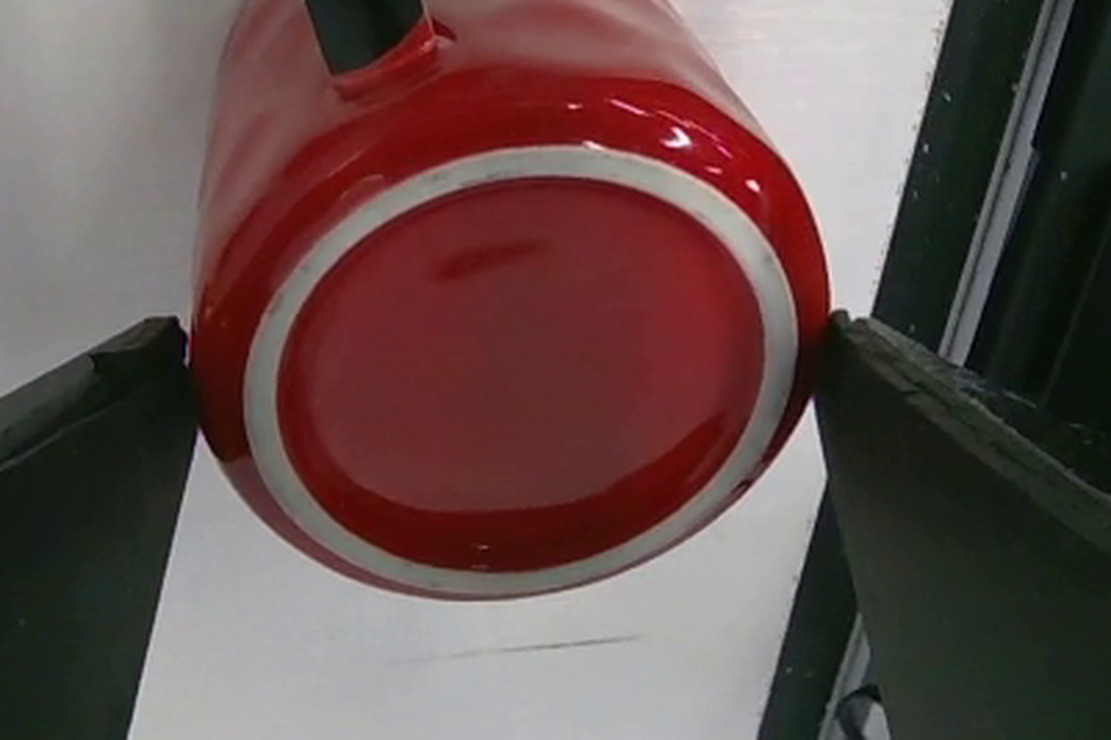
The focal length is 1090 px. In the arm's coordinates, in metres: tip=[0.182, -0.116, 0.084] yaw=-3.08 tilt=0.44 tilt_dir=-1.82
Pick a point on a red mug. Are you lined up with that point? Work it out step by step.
Red mug: pixel (511, 284)
Spot straight below the gripper: (511, 344)
Error right in the image ≈ -0.003 m
Error up in the image ≈ 0.022 m
Image right, in the arm's axes = (cos(yaw), sin(yaw)) = (cos(-3.08), sin(-3.08)) = (-0.998, -0.062)
Image up, in the arm's axes = (-sin(yaw), cos(yaw)) = (0.062, -0.998)
Move = error right × image right + error up × image up = -0.003 × (-0.998, -0.062) + 0.022 × (0.062, -0.998) = (0.004, -0.022) m
Target = tip + move = (0.182, -0.116) + (0.004, -0.022) = (0.186, -0.138) m
Distance to move = √(0.004² + (-0.022)²) = 0.022 m
Lined up (within 0.02 m)? 0.022 ≥ 0.02, so no
